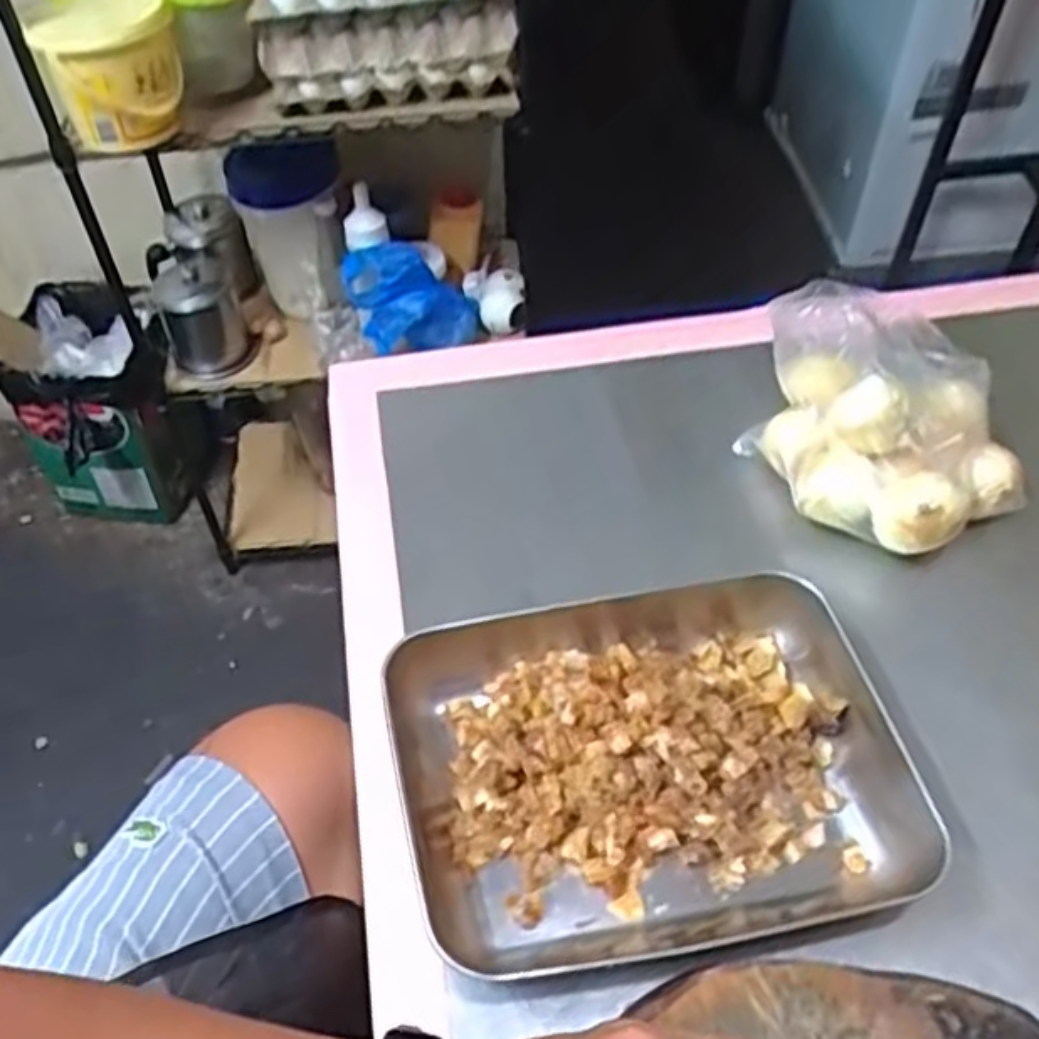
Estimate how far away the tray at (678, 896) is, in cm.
53.2
